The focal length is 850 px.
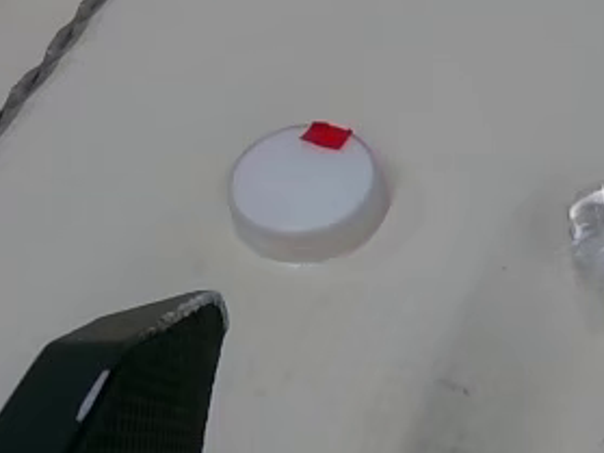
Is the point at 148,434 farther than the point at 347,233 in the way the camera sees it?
No

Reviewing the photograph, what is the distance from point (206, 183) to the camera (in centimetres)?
23.0

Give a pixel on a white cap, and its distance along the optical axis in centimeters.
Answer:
(308, 189), 21.1 centimeters

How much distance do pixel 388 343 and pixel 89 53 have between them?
0.476 ft

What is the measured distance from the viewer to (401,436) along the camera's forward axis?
0.17 meters

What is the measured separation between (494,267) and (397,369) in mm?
35

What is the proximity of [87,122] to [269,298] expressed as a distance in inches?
3.42

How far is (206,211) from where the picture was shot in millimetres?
223

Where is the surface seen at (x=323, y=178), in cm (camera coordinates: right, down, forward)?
(0.6, -1.2, 21.1)

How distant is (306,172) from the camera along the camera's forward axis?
0.21 metres

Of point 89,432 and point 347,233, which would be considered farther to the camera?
point 347,233

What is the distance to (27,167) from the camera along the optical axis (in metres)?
0.24

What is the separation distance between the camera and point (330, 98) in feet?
0.80

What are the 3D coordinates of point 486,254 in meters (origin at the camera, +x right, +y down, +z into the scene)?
(0.044, 0.007, 0.200)

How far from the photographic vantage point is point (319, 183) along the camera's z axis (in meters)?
0.21

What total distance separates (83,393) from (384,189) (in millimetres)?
150

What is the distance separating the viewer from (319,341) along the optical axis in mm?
192
